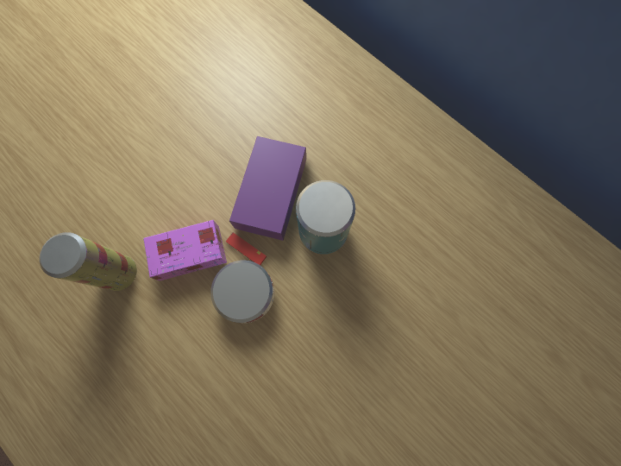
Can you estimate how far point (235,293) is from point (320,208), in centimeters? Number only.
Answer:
17
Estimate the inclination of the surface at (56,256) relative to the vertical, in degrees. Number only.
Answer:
90
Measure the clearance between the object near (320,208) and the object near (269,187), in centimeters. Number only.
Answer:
2
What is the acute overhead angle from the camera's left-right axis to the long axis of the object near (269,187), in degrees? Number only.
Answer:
76
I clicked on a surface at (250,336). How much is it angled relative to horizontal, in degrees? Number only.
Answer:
0
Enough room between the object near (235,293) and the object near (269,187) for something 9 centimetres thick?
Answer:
No
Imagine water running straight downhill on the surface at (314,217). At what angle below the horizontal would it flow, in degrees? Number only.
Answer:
0
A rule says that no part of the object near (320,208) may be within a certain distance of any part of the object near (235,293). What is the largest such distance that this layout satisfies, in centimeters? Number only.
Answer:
7
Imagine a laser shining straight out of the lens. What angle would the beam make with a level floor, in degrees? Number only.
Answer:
75
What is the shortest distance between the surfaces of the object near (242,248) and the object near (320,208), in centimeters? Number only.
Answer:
6
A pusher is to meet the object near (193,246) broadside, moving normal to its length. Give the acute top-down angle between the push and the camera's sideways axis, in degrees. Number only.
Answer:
76
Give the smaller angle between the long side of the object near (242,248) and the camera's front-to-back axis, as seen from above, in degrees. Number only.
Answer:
53
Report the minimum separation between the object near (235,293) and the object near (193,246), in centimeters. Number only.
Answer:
1
